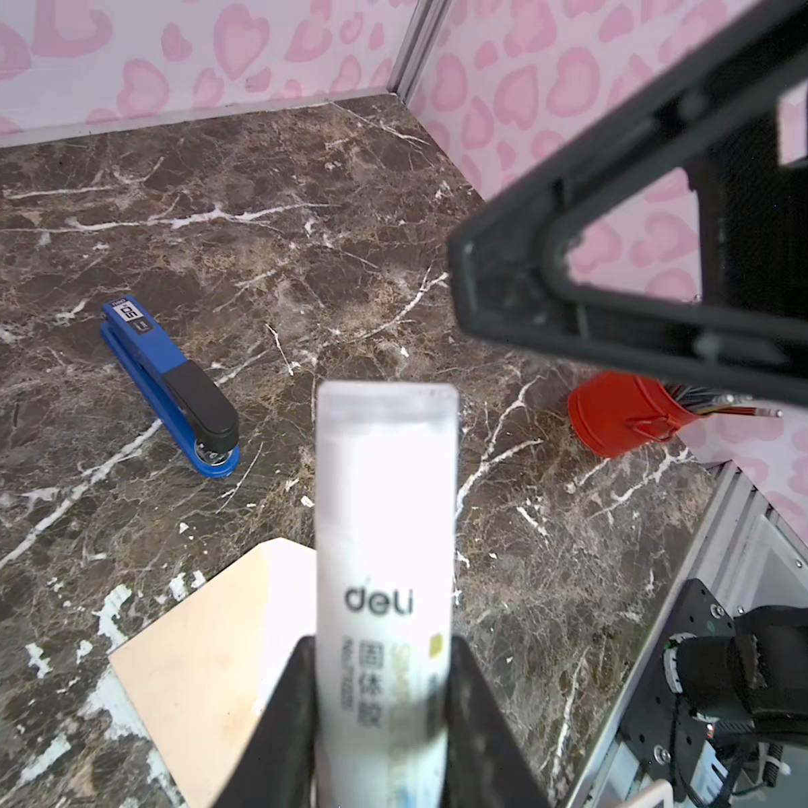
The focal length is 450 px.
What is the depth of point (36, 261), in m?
0.375
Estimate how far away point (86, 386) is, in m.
0.349
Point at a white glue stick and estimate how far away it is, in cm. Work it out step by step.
Pixel: (389, 425)
Edges: (318, 594), (451, 596)
Size in the image = √((451 − 318)² + (596 − 594)²) = 133 px
Real size ≈ 2.2 cm
Distance from the camera = focal length × real size / size in the image = 450 × 2.2 / 133 = 7.4 cm
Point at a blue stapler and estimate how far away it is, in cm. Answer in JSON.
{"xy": [196, 413], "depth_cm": 31.1}
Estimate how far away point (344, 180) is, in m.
0.565
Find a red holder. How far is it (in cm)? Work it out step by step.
Pixel: (622, 408)
Edges: (572, 425), (670, 396)
Size in the image = √((670 − 572)² + (425 − 396)²) = 102 px
Real size ≈ 10.7 cm
Distance from the camera = focal length × real size / size in the image = 450 × 10.7 / 102 = 47.2 cm
